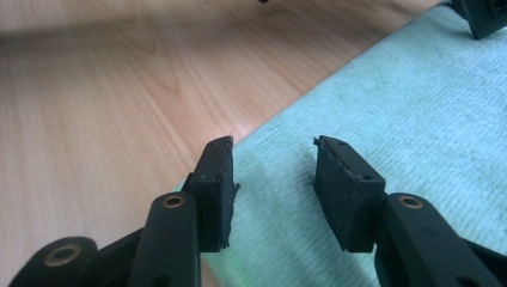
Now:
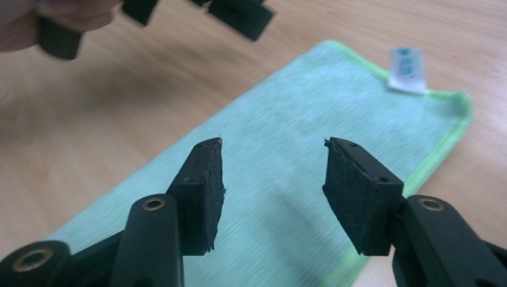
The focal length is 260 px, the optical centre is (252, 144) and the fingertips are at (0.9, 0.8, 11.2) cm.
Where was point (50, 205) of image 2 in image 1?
[188, 127]
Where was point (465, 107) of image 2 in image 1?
out of view
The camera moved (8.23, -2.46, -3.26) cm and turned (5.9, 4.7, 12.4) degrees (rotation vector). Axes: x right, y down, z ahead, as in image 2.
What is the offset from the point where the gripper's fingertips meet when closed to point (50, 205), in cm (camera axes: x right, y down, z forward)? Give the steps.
In image 1: (188, 127)
Lens distortion: small
Without the rotation = (188, 127) rotated by (-5.9, -4.7, -12.4) degrees = (166, 170)
Parallax in x = 166 - 50 = 116 px
Pixels from centre = 166 - 252 = -86 px
Depth = (focal length * move right - pixels from centre * move ahead) / parallax = (260 * 8.23 - (-86) * (-3.26)) / 116 = (2139.8 - 280.36) / 116 = 1859.44 / 116 = 16.0 cm
Right of the camera = (x - centre x) * depth / focal length = (50 - 252) * 16.0 / 260 = -12.4 cm
Down from the camera = (y - centre y) * depth / focal length = (205 - 144) * 16.0 / 260 = 3.8 cm
From the fingertips = (right, down, depth) - fingertips = (-12.4, 3.8, 16.0) - (0.9, 0.8, 11.2) = (-13.3, 3.0, 4.8) cm
Between the fingers? no
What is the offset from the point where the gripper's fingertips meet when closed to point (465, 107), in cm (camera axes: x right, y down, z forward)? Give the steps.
In image 1: out of view, so can't triangulate
Depth by eye: about 16.9 cm
Right of the camera: about 14.0 cm
Down from the camera: about -2.4 cm
From the fingertips = (right, down, depth) - fingertips = (14.0, -2.4, 16.9) - (0.9, 0.8, 11.2) = (13.1, -3.2, 5.7) cm
Between the fingers? no
